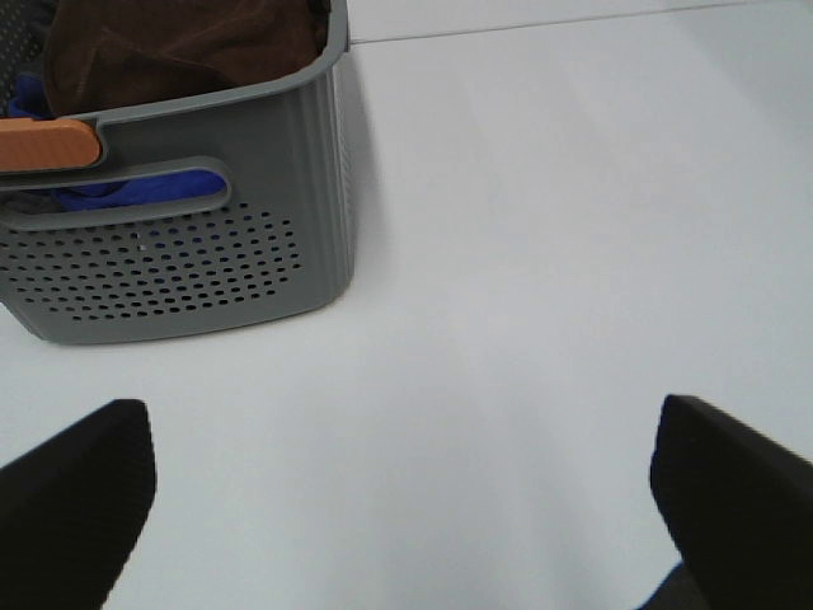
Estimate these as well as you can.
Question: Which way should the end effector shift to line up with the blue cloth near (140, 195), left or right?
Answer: left

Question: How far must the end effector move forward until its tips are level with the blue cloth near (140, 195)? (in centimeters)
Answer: 23.3

